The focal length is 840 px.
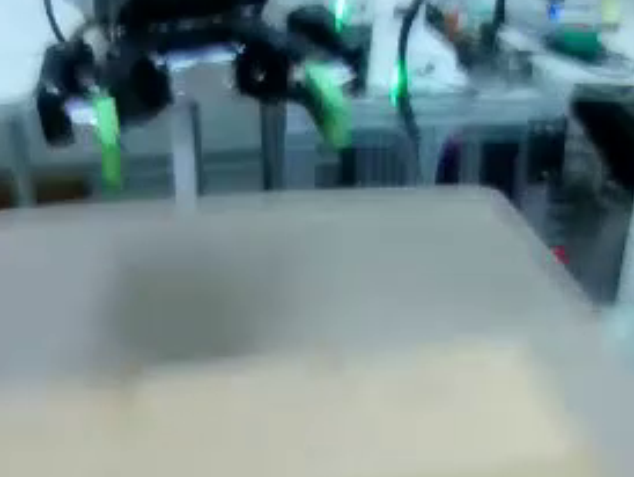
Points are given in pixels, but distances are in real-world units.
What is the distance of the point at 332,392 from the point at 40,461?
0.133 m

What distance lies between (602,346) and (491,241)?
0.181 m

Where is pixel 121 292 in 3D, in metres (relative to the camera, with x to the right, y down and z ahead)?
(-0.159, 0.043, 0.671)

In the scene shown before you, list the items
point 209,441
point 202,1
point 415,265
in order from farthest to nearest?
point 415,265 → point 202,1 → point 209,441

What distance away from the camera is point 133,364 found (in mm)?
579

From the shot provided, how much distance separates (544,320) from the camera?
0.634 metres

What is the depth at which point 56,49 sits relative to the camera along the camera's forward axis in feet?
1.227

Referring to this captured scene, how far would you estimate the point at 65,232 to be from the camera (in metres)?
0.777

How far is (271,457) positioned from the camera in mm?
335

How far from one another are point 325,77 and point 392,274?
0.344 meters

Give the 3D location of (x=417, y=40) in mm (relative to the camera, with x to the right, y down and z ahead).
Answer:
(211, -416, 1723)

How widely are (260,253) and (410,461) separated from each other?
41.9 cm

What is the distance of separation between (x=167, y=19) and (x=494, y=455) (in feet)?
0.843

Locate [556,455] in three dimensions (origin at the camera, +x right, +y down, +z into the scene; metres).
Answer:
(0.100, 0.087, 0.331)

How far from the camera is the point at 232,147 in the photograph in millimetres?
3011

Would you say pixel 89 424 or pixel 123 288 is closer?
pixel 89 424

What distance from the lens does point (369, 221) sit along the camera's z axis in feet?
2.604

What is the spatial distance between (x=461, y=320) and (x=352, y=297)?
0.088 metres

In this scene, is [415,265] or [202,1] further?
[415,265]

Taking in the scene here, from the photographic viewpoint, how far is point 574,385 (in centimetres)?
55.6

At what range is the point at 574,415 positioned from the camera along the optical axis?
1.730 ft

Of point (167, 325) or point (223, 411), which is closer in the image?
point (223, 411)

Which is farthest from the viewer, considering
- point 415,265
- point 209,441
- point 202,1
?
point 415,265
